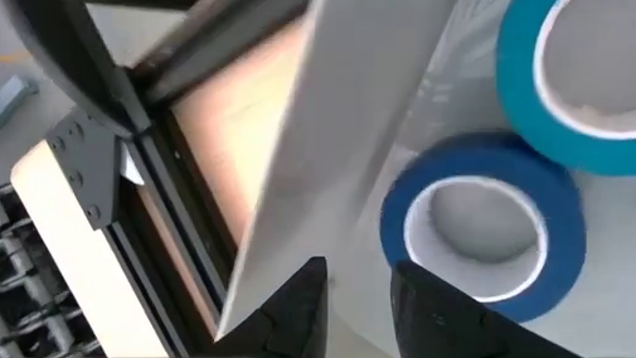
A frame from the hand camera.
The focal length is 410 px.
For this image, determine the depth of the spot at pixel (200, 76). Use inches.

7.2

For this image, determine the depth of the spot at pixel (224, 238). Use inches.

8.2

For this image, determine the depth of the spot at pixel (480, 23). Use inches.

5.1

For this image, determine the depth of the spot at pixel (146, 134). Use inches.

7.7

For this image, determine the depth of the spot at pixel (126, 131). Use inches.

7.4

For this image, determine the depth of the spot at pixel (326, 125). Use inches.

4.1

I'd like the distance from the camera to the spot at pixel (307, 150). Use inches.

4.1

